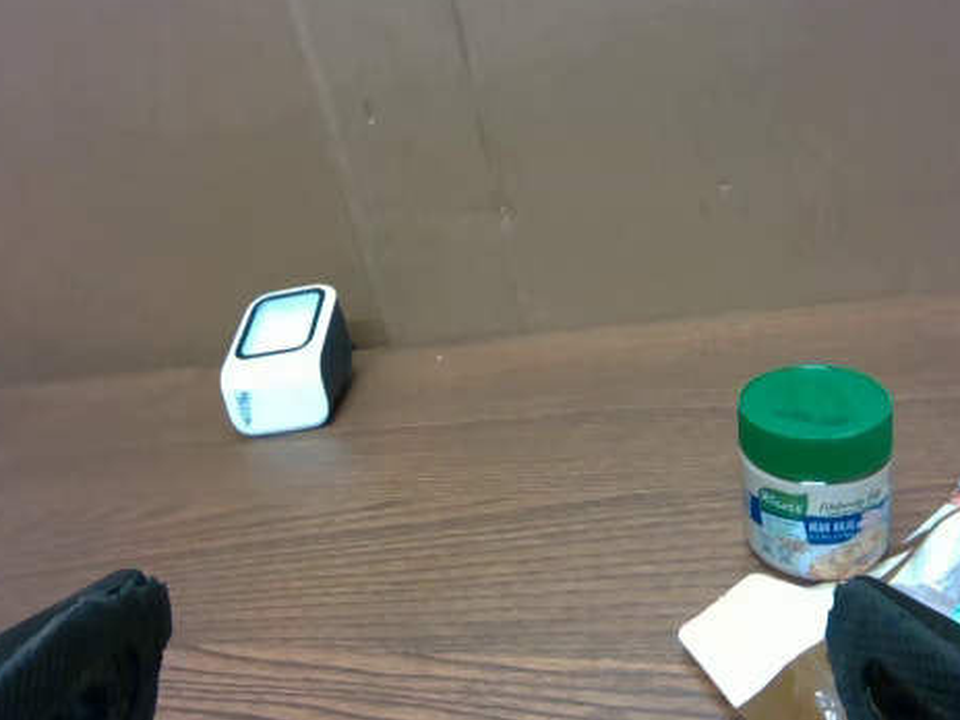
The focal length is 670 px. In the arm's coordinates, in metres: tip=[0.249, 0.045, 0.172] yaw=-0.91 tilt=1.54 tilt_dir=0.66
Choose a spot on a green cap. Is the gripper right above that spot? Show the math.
Green cap: at (814, 406)
Spot straight below the gripper: below the picture
Error right in the picture ≈ 0.117 m
Error up in the picture ≈ 0.191 m
Picture right, in the arm's axes = (cos(yaw), sin(yaw)) = (cos(-0.91), sin(-0.91)) = (0.614, -0.790)
Picture up, in the arm's axes = (-sin(yaw), cos(yaw)) = (0.790, 0.614)
Move = error right * picture right + error up * picture up = 0.117 * (0.614, -0.790) + 0.191 * (0.790, 0.614) = (0.223, 0.025) m
New position = tip + move = (0.249, 0.045) + (0.223, 0.025) = (0.472, 0.070) m
Length of the move = sqrt(0.223^2 + 0.025^2) = 0.224 m
Lined up (within 0.02 m)? 0.224 >= 0.02, so no
